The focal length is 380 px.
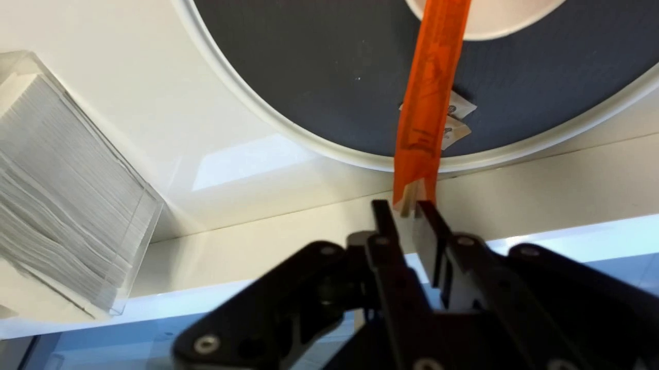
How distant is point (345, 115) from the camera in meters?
0.397

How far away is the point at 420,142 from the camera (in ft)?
0.583

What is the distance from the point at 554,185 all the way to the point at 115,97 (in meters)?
0.514

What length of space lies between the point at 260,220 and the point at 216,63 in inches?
12.16

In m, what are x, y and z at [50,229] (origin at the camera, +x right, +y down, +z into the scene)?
(-0.292, 0.045, 0.393)

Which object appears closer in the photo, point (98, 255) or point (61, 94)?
point (61, 94)

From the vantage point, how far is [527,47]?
33.0cm

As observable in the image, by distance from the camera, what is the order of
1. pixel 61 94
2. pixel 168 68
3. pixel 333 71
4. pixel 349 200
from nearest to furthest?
pixel 333 71
pixel 168 68
pixel 61 94
pixel 349 200

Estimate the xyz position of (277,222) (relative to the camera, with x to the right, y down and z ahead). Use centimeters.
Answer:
(-8.4, 5.6, 58.2)

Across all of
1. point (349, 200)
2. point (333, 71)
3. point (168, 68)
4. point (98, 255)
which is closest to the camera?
point (333, 71)

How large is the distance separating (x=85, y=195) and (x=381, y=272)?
1.480 feet

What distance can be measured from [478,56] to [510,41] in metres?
0.028

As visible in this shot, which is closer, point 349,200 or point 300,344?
point 300,344

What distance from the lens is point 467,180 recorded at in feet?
1.610

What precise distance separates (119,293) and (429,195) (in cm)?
44.5

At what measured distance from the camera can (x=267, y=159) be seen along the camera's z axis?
490 millimetres

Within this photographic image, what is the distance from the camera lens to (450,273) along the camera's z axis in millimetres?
125

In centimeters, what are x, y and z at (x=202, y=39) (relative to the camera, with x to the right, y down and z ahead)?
(-11.2, -12.7, 32.4)

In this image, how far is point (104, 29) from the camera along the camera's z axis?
0.357 m

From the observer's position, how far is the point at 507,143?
16.52 inches

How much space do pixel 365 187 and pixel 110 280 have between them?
34.1cm

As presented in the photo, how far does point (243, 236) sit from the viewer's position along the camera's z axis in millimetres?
595

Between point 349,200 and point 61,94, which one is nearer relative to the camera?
point 61,94
